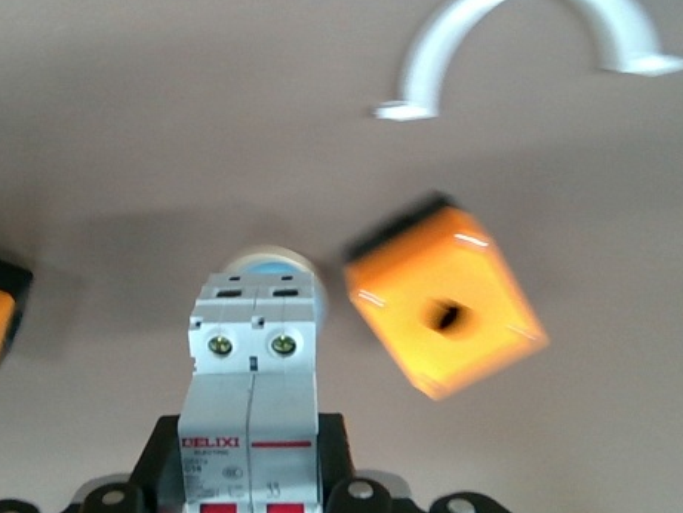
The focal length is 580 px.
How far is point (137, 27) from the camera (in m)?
0.305
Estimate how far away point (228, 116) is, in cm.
32.5
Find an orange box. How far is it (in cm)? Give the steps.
Position in the image: (430, 283)
Edge pixels: (376, 333), (504, 261)
Apparent size = sqrt((504 - 376)^2 + (333 - 261)^2) = 147 px
Physical size ≈ 7.7 cm
Distance = focal length * physical size / apparent size = 580 * 7.7 / 147 = 30.4 cm
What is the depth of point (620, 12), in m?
0.287
